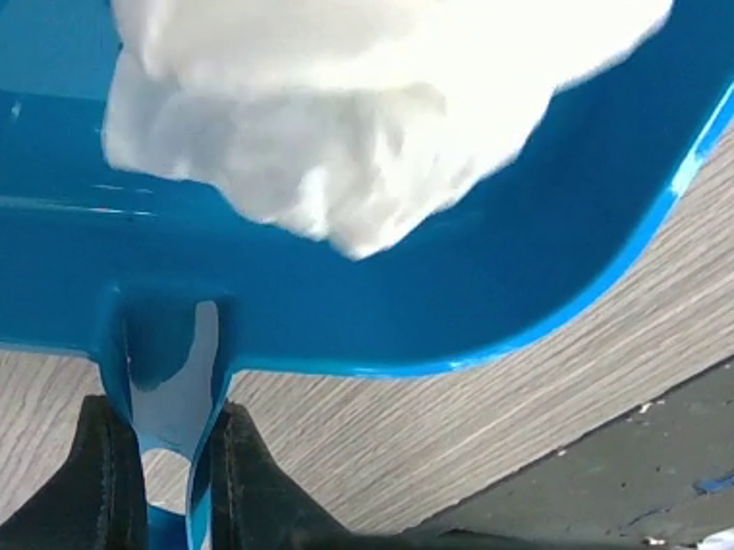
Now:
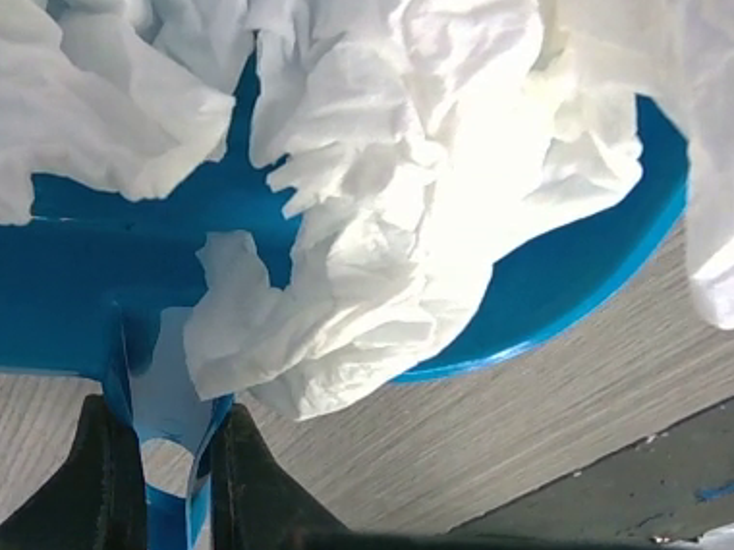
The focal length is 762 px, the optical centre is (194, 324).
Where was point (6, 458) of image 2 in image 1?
out of view
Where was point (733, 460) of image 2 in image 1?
out of view
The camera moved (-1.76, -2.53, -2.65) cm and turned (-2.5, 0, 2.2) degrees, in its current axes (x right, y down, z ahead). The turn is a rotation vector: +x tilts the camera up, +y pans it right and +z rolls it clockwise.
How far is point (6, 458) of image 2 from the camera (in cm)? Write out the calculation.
In image 1: out of view, so can't triangulate
Depth: about 20.3 cm
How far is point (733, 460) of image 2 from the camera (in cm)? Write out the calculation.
In image 1: out of view, so can't triangulate
Depth: about 24.1 cm
